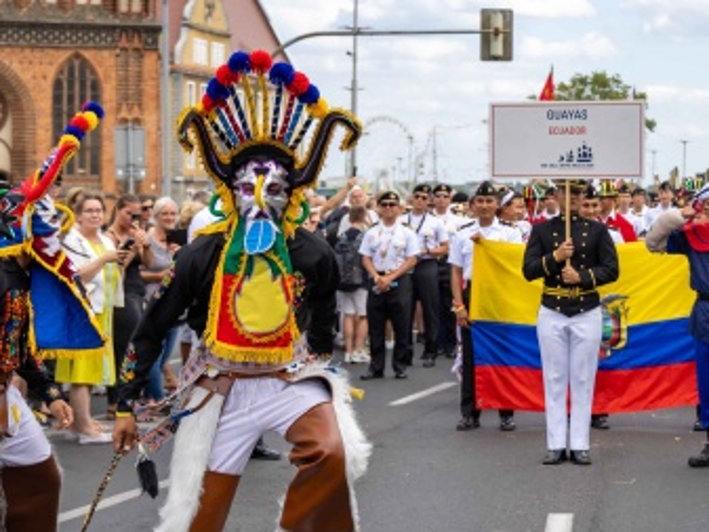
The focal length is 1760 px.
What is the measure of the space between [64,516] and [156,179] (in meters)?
64.4

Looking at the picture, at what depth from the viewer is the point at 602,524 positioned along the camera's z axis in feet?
30.7

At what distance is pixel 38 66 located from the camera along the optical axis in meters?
69.1

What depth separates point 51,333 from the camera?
25.5ft

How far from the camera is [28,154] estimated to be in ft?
229

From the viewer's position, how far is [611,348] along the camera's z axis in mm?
14156

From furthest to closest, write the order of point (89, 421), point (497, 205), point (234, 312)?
point (497, 205) → point (89, 421) → point (234, 312)

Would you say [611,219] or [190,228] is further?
[611,219]

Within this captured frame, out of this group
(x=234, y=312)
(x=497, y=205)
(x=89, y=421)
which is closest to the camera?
(x=234, y=312)

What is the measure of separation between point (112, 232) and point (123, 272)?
552 mm

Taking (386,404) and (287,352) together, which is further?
(386,404)

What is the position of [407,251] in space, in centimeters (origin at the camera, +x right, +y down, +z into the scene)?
(56, -16, 1885)

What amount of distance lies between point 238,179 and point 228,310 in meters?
0.54

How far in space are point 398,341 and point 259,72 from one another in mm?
11955

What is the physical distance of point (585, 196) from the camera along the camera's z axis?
12.2m

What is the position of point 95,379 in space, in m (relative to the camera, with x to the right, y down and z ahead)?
(-1.93, 0.85, 13.29)

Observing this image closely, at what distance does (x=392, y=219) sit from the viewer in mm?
18877

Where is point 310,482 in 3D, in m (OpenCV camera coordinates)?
(-0.17, 0.83, 6.79)

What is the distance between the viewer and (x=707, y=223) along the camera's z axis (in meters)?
11.5

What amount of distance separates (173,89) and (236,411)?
2810 inches

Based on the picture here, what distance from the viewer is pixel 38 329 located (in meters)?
7.76

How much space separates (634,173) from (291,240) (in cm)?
811

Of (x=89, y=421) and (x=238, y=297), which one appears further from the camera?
(x=89, y=421)
